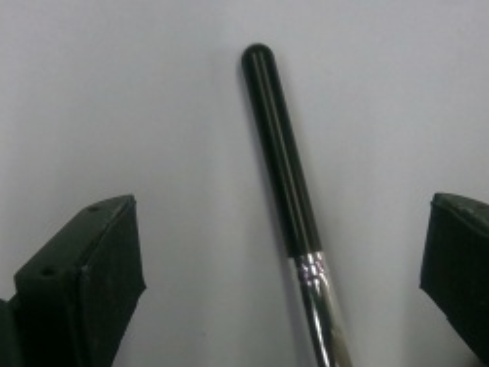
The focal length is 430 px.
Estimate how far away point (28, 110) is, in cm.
14.9
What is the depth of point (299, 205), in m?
0.141
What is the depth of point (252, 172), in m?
0.151
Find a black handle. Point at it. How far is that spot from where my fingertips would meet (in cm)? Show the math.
Where the fingertips would meet: at (286, 258), depth ~ 11.2 cm
Black handle: at (269, 104), depth ~ 14.4 cm
Forward = object depth - fingertip depth = 14.4 - 11.2 = 3.2 cm
Right of the fingertips ~ -0.3 cm
Down from the fingertips ~ -5.1 cm
Total distance = sqrt(forward**2 + right**2 + down**2) = sqrt(3.2**2 + (-0.3)**2 + (-5.1)**2) = 6.0 cm
